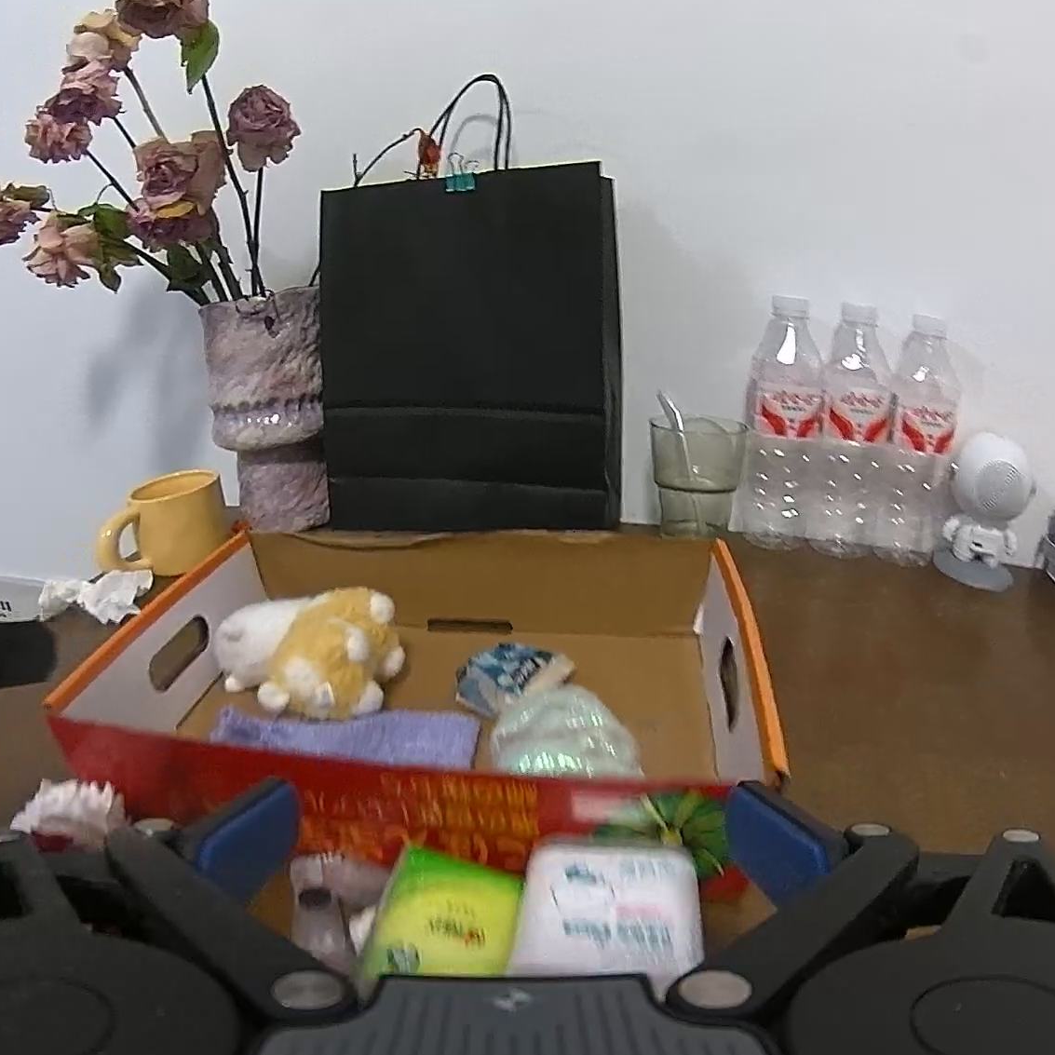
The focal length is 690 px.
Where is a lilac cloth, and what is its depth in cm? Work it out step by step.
Pixel: (401, 735)
Edges: (212, 731), (477, 741)
Size in pixels = √((477 - 212)² + (741 - 731)²) = 265 px
True size ≈ 13.9 cm
Distance = focal length × true size / size in pixels = 690 × 13.9 / 265 = 36.2 cm
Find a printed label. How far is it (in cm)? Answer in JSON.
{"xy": [784, 412], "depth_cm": 54.2}
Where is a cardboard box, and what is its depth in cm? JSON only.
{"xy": [655, 621], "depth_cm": 46.3}
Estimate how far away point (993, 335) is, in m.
0.49
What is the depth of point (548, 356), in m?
0.52
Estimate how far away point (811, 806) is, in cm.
31.8
